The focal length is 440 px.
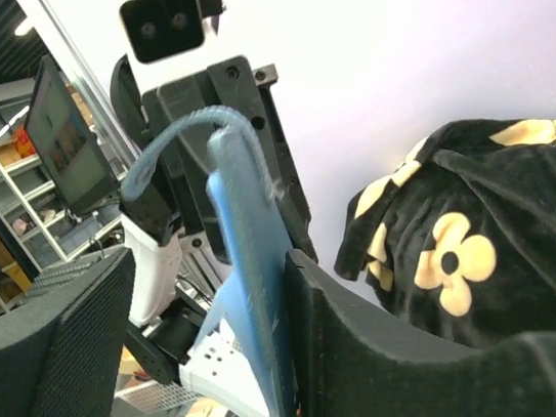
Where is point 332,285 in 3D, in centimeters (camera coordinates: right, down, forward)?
(1.3, 1.9, 11.0)

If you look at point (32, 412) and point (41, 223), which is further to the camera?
point (41, 223)

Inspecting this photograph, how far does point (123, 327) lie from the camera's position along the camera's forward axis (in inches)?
5.16

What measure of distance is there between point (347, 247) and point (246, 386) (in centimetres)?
24.0

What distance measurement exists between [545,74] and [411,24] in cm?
16.6

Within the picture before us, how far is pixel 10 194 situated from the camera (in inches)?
155.17

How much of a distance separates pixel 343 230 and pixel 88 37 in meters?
0.512

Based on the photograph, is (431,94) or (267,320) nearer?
(267,320)

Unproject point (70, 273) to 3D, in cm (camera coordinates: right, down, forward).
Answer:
(-35.9, 11.2, 72.6)

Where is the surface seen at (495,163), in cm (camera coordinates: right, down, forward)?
(24.0, -5.1, 52.0)

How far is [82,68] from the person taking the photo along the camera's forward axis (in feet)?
2.267

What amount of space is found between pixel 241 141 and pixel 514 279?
43.3 cm

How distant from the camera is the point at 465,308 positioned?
0.505 m

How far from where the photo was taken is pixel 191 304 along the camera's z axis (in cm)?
55.6

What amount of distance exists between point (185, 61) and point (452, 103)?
0.443 m

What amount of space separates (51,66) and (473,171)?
0.550m

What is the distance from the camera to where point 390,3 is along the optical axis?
0.559 metres

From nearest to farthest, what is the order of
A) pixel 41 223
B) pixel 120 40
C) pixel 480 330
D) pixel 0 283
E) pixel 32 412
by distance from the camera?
pixel 32 412 → pixel 480 330 → pixel 120 40 → pixel 41 223 → pixel 0 283

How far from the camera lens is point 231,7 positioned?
0.606 m

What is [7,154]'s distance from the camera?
396.5 centimetres

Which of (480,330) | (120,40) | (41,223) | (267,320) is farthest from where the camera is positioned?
(41,223)

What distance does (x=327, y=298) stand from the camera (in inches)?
3.93
